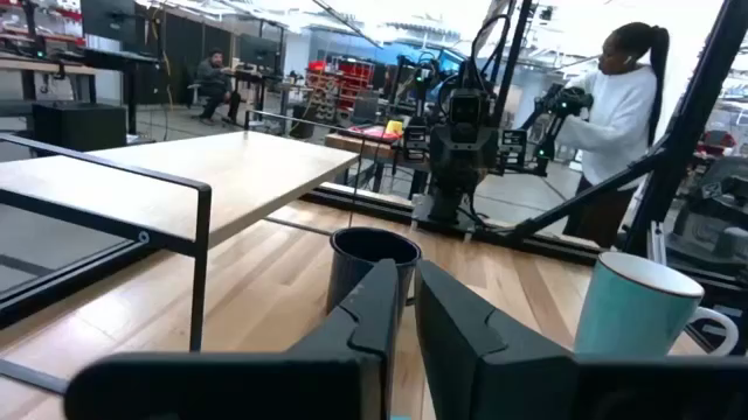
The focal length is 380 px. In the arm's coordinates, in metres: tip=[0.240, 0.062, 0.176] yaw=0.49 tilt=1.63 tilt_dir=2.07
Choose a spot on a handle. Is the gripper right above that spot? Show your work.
Handle: at (705, 314)
Going straight down, the gripper lands: below the picture
Gap right in the picture ≈ 0.341 m
Gap up in the picture ≈ 0.234 m
Picture right, in the arm's axes = (cos(yaw), sin(yaw)) = (cos(0.49), sin(0.49)) = (0.882, 0.471)
Picture up, in the arm's axes = (-sin(yaw), cos(yaw)) = (-0.471, 0.882)
Move = gap right · picture right + gap up · picture up = 0.341 · (0.882, 0.471) + 0.234 · (-0.471, 0.882) = (0.191, 0.367) m
New position = tip + move = (0.240, 0.062) + (0.191, 0.367) = (0.431, 0.429) m
Length of the move = √(0.191² + 0.367²) = 0.414 m
Lined up (within 0.02 m)? 0.414 ≥ 0.02, so no
